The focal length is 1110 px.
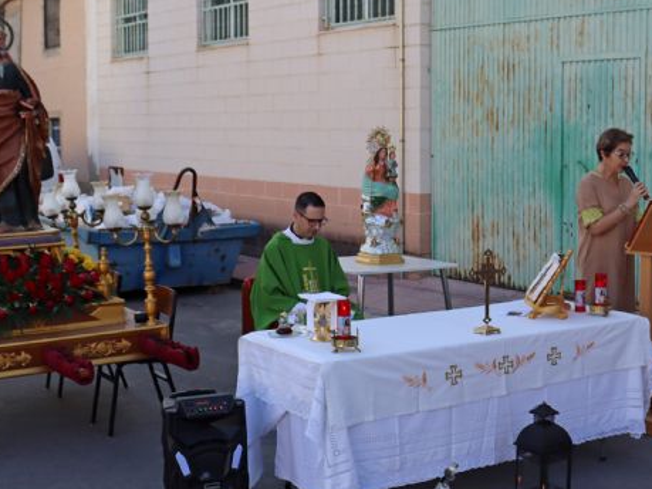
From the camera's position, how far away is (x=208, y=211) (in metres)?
13.3

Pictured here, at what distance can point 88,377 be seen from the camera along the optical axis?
22.3 ft

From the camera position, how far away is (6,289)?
7337 millimetres

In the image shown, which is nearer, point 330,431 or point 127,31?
point 330,431

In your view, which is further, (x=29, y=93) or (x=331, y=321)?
(x=29, y=93)

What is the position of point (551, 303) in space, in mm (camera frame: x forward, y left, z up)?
(6685, -1349, -353)

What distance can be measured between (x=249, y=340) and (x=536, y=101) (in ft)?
22.5

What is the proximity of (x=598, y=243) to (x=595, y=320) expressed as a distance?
101 cm

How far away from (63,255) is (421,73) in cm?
650

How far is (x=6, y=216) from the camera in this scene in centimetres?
794

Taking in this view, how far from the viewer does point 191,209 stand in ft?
42.2

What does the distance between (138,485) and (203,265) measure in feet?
23.0

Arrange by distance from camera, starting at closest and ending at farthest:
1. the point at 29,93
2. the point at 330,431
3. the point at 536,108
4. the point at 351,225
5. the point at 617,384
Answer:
the point at 330,431 → the point at 617,384 → the point at 29,93 → the point at 536,108 → the point at 351,225

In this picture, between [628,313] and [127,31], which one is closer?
[628,313]

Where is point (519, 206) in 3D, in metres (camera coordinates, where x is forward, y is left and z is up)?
(12.33, -2.13, 0.41)

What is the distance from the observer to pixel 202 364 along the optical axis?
9566 millimetres

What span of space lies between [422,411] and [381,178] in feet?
14.7

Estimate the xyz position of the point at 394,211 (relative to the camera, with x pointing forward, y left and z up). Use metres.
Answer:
(9.96, -0.61, 0.30)

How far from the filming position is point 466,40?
42.2 ft

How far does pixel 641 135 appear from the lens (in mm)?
10884

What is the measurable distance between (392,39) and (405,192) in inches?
74.7

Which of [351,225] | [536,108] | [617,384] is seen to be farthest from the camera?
[351,225]

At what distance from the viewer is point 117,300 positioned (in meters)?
7.74
